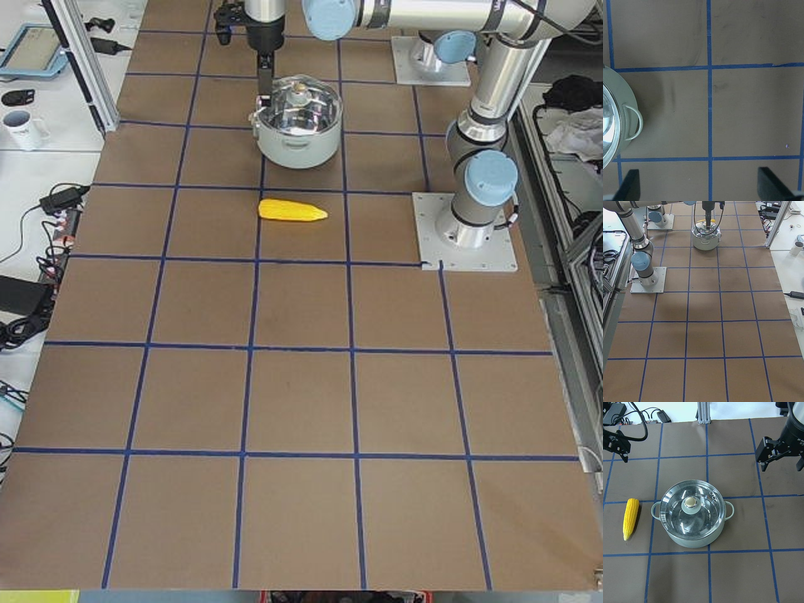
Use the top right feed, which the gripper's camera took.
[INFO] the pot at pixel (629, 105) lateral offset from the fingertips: left 11.9 centimetres
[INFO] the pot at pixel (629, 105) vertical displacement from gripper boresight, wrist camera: up 2.8 centimetres
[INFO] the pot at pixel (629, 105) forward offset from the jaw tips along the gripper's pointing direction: 22.9 centimetres
